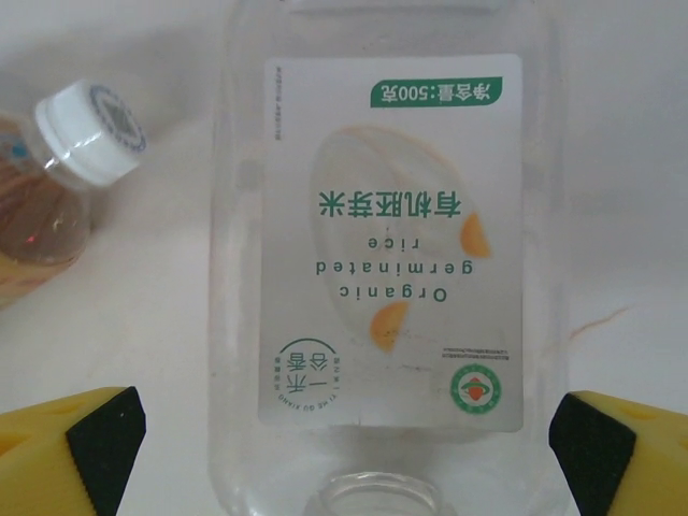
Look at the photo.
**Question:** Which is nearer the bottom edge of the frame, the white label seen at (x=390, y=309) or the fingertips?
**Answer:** the fingertips

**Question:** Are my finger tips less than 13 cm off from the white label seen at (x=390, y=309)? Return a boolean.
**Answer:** true

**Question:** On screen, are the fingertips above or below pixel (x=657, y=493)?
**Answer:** above

